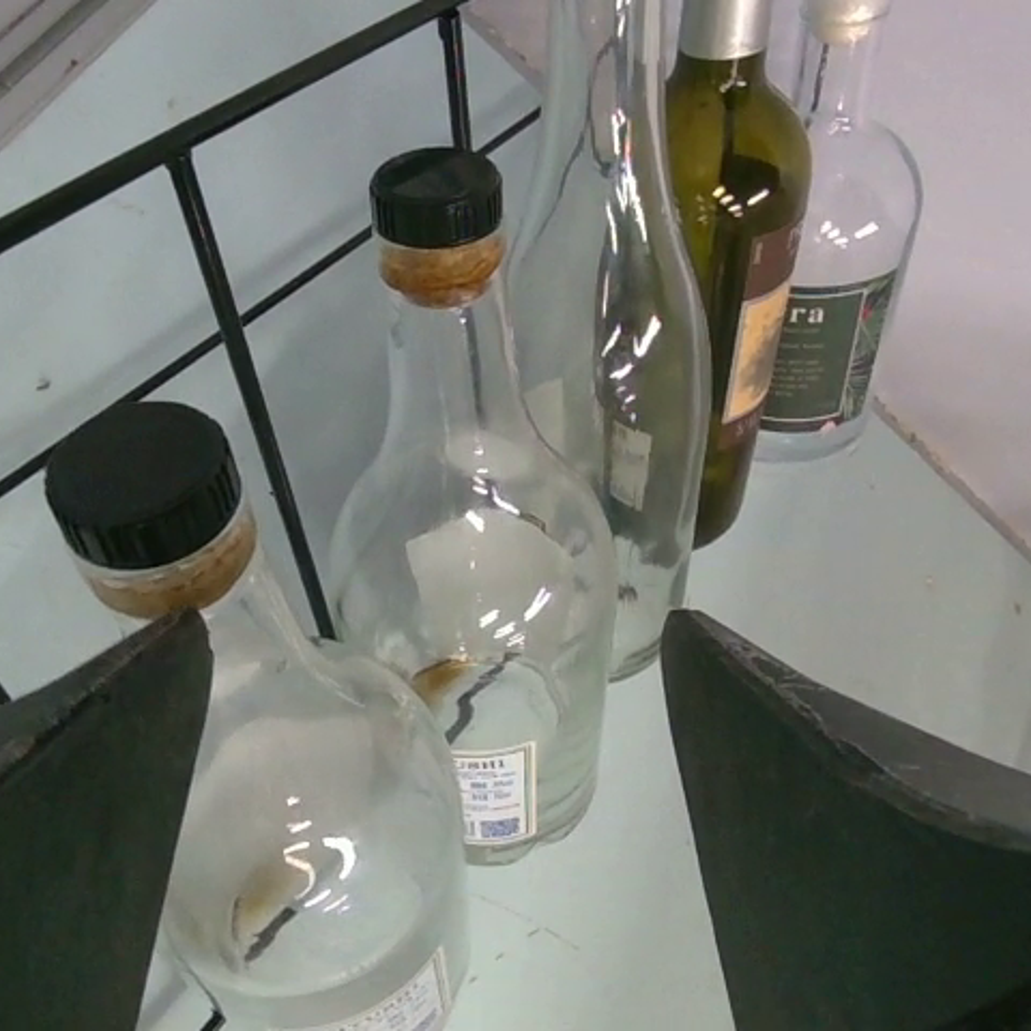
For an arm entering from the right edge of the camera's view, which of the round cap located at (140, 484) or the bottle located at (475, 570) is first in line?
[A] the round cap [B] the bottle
B
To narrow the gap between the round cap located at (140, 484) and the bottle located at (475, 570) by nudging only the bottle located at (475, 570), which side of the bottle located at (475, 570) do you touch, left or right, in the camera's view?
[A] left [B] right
B
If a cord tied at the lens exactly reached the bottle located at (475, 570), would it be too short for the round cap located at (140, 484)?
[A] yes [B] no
B
